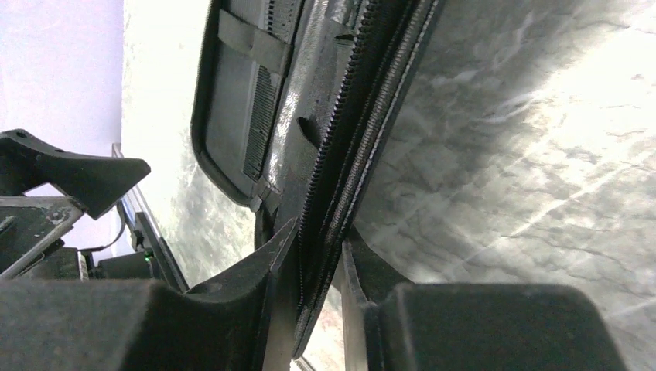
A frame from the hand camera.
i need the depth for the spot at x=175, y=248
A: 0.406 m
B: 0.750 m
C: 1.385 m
A
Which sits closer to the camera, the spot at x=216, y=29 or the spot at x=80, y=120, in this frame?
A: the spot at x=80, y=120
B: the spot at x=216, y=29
B
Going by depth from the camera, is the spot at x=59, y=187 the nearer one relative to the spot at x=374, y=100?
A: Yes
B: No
B
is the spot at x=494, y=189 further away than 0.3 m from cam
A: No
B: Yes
A
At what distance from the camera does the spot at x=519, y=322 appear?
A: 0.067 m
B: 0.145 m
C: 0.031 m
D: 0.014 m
C
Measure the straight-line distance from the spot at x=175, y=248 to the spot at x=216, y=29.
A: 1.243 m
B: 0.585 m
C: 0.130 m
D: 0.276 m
D
